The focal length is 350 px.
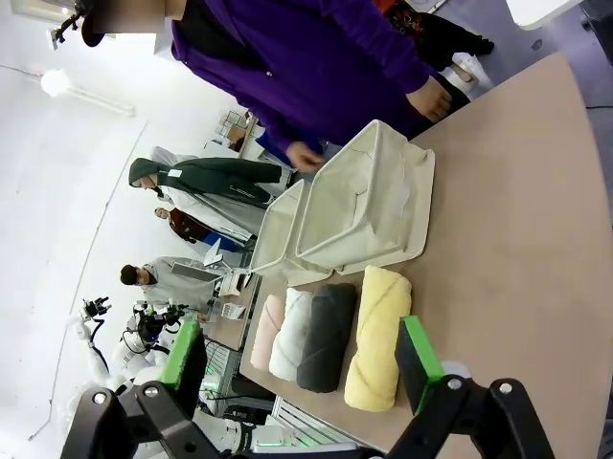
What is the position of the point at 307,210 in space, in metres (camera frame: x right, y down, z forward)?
(0.001, -0.061, 0.794)

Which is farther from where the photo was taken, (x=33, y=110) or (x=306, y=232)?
(x=33, y=110)

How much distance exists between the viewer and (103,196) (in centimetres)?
498.0

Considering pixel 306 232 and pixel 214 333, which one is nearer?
pixel 306 232

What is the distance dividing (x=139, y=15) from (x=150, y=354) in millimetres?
1049

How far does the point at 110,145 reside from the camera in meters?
5.052

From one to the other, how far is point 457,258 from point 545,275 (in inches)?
6.13

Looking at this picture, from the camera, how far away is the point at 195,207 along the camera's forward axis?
2196mm

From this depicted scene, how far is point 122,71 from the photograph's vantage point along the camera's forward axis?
3.949 metres

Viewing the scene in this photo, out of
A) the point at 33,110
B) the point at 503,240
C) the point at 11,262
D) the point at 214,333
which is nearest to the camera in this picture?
the point at 503,240

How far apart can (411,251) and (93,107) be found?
6272mm

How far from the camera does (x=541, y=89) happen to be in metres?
0.410

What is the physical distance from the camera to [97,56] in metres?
3.709

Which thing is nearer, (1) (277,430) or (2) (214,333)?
(1) (277,430)

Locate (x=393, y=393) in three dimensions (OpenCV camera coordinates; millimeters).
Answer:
(128, 233, 472)

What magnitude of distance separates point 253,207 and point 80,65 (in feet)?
13.646

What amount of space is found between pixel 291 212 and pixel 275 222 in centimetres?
6.5

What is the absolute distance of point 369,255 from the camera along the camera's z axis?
61.2 cm

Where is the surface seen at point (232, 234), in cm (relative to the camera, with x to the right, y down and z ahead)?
(-49.5, -1.7, 225.5)

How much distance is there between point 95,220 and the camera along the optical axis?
4856 mm

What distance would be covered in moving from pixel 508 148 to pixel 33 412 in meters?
5.978

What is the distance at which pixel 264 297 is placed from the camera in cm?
122.8

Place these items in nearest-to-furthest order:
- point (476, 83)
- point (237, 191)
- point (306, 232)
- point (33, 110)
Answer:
1. point (306, 232)
2. point (476, 83)
3. point (237, 191)
4. point (33, 110)
